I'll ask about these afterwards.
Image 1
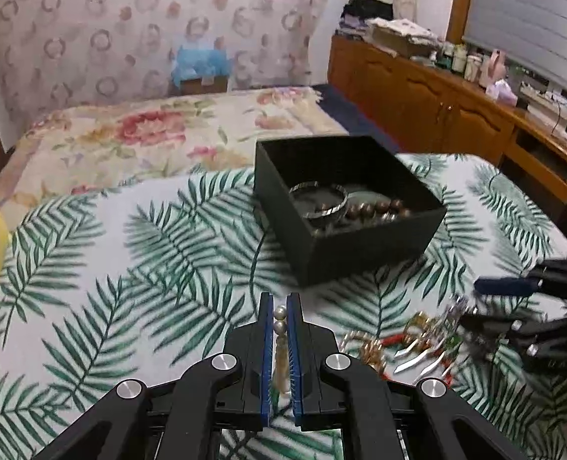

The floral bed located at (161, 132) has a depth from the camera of 98.8 centimetres.
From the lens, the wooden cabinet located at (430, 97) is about 136.3 centimetres away.
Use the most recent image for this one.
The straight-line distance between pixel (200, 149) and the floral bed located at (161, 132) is 22.3 centimetres.
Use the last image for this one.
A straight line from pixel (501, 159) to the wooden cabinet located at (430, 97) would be 51.1 centimetres long.
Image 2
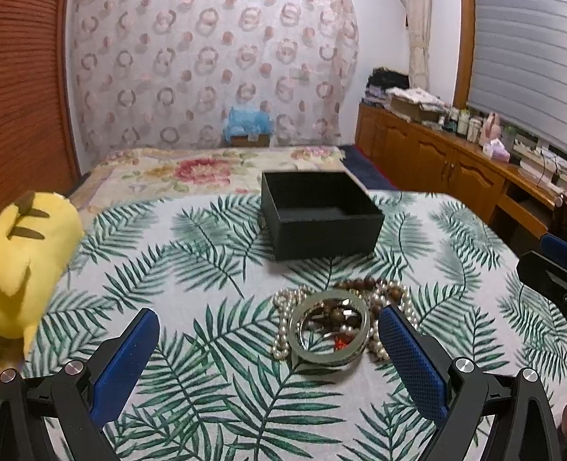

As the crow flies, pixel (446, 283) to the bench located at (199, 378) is 30.2 centimetres.
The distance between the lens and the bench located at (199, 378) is 18.9 centimetres.
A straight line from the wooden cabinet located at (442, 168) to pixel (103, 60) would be 247.9 centimetres long.
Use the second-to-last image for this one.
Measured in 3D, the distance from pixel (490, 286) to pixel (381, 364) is 12.5 centimetres.
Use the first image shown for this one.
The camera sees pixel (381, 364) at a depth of 18.5 centimetres.
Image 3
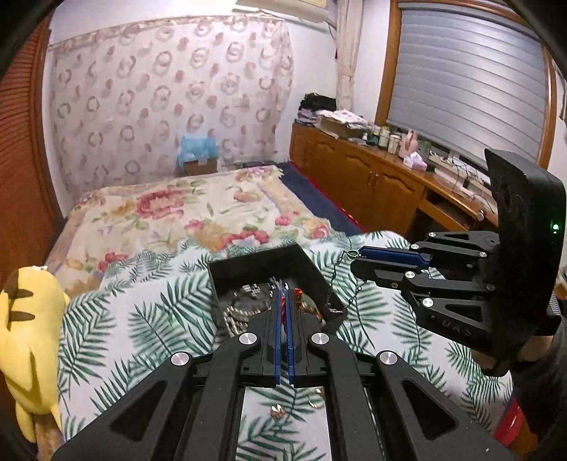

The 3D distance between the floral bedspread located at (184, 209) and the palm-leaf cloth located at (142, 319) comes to 81.6 centimetres.
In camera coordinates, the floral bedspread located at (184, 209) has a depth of 95.6 centimetres.
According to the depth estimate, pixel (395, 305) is 30.2 centimetres from the camera.
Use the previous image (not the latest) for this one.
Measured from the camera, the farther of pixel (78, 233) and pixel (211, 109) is pixel (211, 109).
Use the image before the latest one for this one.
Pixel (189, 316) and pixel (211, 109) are 203.7 centimetres apart.
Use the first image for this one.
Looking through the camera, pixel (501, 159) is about 109.2 centimetres away.
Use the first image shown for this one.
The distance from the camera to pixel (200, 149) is 89.6 centimetres.
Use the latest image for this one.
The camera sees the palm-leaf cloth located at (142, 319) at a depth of 23.3 centimetres.
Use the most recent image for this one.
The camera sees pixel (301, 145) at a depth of 203.1 centimetres.
